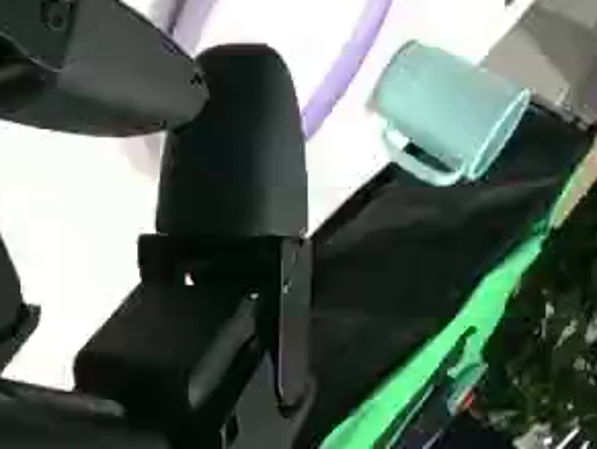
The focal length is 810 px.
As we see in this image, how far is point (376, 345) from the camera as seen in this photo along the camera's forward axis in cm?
101.3

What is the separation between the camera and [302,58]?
457mm

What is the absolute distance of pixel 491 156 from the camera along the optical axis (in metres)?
0.65

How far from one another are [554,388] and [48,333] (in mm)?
4109

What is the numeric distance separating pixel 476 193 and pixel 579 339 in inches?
128.84

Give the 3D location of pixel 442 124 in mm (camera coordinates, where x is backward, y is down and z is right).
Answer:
(-602, -72, 101)

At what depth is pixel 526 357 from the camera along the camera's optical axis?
13.824 ft

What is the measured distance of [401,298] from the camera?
105.4 cm

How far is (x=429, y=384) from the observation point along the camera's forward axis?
1.25m

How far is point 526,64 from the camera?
2.45 metres

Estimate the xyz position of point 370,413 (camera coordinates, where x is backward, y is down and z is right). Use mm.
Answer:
(-1017, 237, 87)

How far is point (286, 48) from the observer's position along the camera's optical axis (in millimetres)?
438

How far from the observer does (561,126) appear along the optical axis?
4.161ft

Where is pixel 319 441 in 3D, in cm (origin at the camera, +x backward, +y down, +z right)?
(-95.7, 25.9, 2.3)
